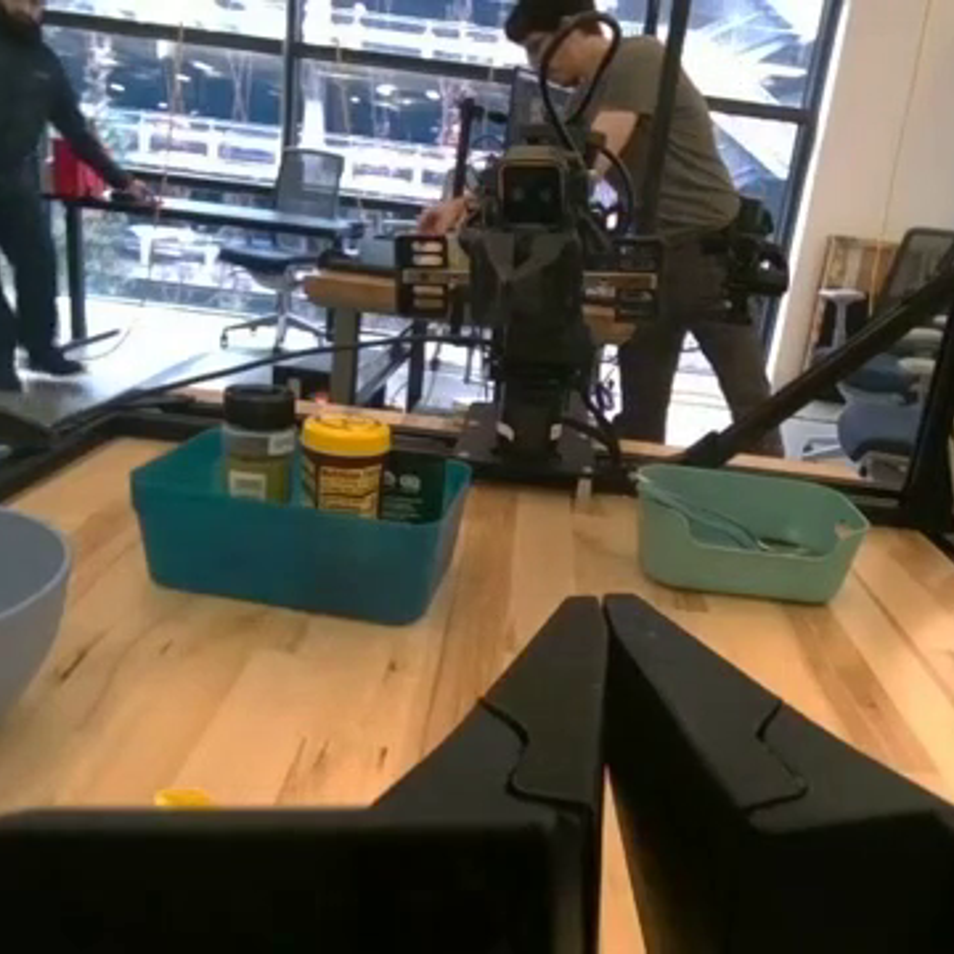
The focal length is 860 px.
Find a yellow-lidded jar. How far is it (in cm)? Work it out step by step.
Pixel: (348, 438)
Opposite edges: (334, 509), (351, 415)
Span in pixels = √((351 - 334)² + (509 - 415)²) = 96 px
Physical span ≈ 5.3 cm
Distance from the camera = focal length · physical span / span in pixels = 860 · 5.3 / 96 = 47.5 cm
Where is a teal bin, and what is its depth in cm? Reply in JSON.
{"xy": [801, 515], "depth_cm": 66.0}
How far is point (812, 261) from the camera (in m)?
3.953
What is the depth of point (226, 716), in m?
0.398
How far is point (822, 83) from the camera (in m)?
3.842
